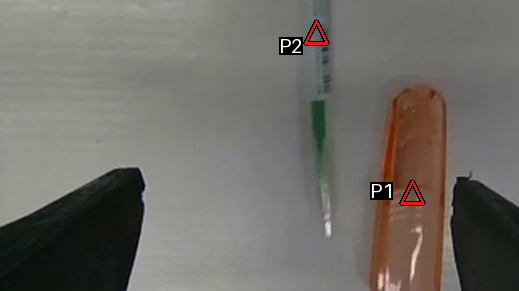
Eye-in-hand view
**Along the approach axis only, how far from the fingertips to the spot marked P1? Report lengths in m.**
around 0.045 m

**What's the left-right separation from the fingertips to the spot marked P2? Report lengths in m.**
0.004 m to the right

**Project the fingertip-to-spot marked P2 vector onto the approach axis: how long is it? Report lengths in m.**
around 0.085 m

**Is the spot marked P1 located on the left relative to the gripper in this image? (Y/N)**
N

